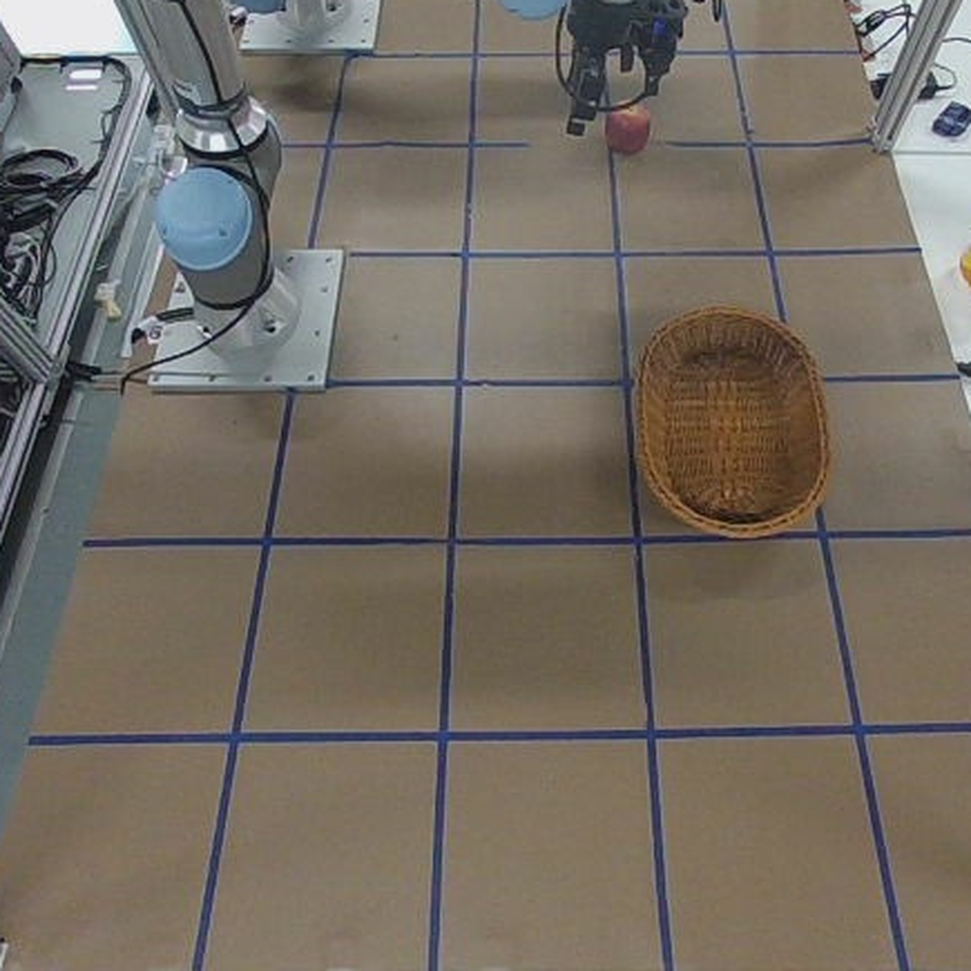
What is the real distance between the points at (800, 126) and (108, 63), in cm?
214.9
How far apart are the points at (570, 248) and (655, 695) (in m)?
0.690
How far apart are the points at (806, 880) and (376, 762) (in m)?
0.482
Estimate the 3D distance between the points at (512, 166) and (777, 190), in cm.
44.4
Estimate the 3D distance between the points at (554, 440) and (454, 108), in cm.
69.2
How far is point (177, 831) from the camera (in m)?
0.897
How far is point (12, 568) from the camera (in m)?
1.874
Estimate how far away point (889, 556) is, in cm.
104.6
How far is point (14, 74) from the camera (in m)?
2.355
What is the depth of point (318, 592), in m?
1.031
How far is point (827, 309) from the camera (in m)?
1.239
